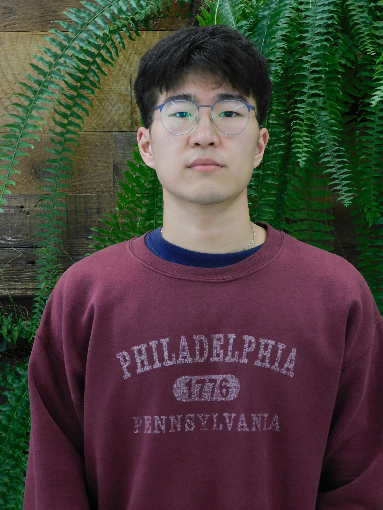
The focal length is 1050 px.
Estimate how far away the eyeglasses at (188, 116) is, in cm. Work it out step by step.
Endpoints: (155, 108), (254, 108)
Physical size ≈ 14.2 cm
Size in the image = 254 - 155 = 99 px
Depth = focal length × physical size / size in the image = 1050 × 14.2 / 99 = 150.6 cm
